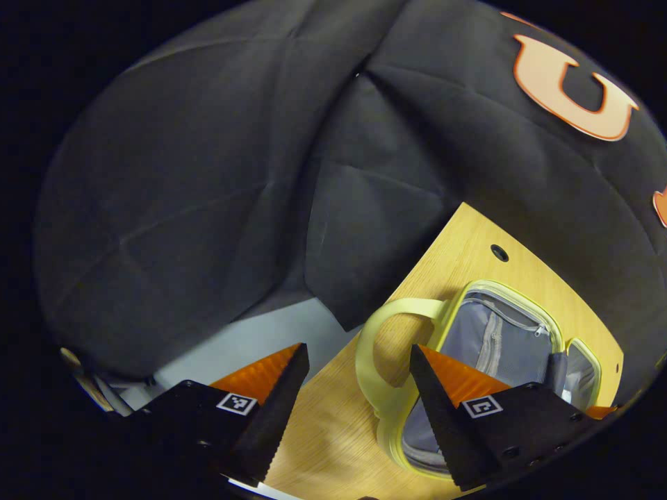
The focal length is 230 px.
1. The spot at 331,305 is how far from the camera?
43 inches.
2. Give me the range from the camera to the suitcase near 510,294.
9 inches.
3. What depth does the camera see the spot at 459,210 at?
21 inches.
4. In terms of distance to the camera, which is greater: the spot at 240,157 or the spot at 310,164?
The spot at 310,164.
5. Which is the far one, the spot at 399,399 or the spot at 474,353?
The spot at 474,353.
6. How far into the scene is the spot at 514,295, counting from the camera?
9 inches.
